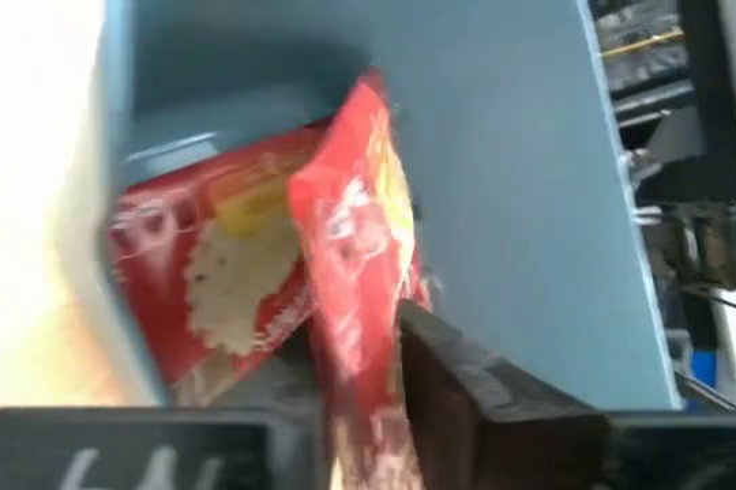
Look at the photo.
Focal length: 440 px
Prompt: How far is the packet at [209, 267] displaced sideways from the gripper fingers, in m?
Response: Left: 0.047 meters

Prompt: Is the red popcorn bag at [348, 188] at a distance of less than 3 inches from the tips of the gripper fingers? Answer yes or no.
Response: Yes

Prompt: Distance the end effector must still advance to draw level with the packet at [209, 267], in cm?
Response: Approx. 2.7 centimeters

